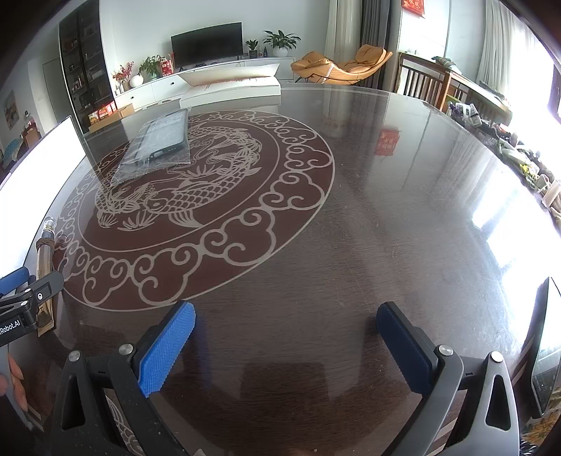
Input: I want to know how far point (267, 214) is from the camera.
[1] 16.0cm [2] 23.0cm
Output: [1]
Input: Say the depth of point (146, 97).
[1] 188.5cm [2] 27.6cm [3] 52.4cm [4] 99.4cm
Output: [1]
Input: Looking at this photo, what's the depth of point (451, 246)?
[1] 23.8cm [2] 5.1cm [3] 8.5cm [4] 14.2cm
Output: [4]
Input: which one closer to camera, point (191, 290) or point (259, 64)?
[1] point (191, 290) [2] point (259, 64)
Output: [1]
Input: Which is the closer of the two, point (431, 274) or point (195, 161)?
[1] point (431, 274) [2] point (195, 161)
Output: [1]
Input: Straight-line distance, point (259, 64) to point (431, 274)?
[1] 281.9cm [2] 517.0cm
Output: [1]
